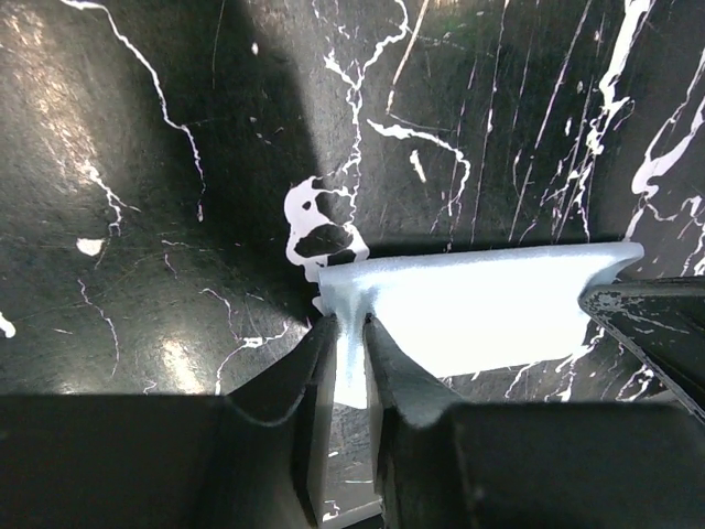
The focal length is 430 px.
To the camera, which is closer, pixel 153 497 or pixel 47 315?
pixel 153 497

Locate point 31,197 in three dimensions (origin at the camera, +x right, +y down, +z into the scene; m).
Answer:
(-0.074, -0.016, 0.098)

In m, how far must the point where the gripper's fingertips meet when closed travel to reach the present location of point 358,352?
0.018

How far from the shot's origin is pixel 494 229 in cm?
15.1

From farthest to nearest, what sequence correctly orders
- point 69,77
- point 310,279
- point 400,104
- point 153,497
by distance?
point 310,279 → point 400,104 → point 69,77 → point 153,497

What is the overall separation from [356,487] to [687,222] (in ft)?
0.668

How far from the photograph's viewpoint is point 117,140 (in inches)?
3.81

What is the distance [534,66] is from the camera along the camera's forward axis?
4.72 inches

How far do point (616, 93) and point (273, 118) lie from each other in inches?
4.26

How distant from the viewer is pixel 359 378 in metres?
0.173

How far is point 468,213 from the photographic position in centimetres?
14.3

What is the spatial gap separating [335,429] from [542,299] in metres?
0.105

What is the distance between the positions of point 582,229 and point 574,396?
0.420 ft

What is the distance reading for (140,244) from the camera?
0.369 feet

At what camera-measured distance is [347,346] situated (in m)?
0.158

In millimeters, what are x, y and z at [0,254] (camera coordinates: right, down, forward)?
(-86, -4, 103)

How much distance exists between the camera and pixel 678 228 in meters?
0.187

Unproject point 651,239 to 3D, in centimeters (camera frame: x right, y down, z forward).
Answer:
(13.0, -1.3, 18.5)

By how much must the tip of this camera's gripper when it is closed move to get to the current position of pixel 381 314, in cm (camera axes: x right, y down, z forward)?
(1.2, -0.3, 0.4)

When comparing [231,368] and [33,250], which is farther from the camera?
[231,368]

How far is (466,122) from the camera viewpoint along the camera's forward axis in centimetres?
12.3

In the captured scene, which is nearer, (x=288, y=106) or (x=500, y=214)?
(x=288, y=106)

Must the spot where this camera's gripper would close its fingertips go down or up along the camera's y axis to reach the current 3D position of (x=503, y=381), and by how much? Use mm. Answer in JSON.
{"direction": "down", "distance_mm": 37}

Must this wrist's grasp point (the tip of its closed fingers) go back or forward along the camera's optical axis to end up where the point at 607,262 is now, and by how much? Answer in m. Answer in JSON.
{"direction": "forward", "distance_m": 0.025}

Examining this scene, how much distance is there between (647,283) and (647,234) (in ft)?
0.087

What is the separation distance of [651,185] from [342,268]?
12.6 centimetres

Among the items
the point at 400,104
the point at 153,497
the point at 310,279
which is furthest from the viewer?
the point at 310,279
